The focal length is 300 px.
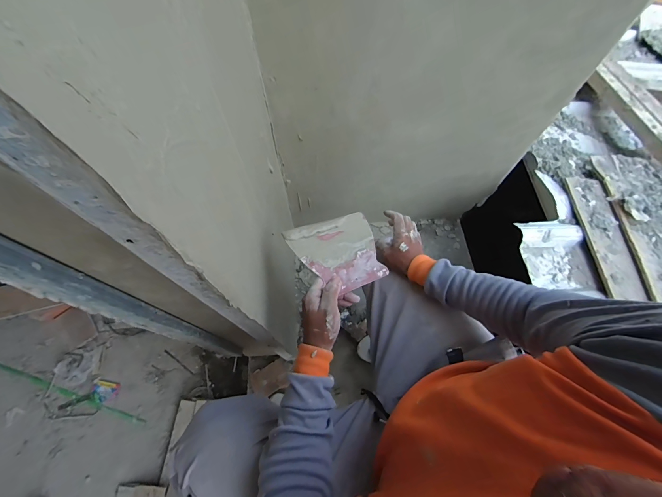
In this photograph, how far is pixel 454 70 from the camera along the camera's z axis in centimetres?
65.6

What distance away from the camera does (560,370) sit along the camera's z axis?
240mm

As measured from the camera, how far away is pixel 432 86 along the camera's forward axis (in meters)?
0.68

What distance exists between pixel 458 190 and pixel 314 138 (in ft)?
1.80

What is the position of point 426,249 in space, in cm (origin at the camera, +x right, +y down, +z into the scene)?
(38.2, 0.4, 118.6)

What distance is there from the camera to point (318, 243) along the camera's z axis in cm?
50.3

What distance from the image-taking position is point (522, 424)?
229 millimetres

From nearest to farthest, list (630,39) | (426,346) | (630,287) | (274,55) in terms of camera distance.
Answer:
(426,346) < (274,55) < (630,287) < (630,39)

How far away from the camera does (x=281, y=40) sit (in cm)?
55.3

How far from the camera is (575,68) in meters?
0.66

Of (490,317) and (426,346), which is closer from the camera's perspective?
(490,317)

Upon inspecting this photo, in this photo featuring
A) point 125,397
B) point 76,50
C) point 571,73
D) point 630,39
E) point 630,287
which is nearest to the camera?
point 76,50

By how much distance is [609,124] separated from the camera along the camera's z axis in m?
1.12

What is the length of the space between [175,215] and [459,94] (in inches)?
28.71

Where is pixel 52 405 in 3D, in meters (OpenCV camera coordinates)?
(-1.148, 0.648, 1.223)

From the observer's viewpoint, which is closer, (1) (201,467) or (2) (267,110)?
(1) (201,467)

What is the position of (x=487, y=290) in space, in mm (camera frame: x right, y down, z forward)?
(249, 67, 472)

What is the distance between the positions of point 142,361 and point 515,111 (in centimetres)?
161.9

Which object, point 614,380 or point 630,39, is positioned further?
point 630,39

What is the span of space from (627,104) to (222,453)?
1.51 metres

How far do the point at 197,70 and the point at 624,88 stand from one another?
1.42 m

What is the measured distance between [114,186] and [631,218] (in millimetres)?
1165

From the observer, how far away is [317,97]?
669mm
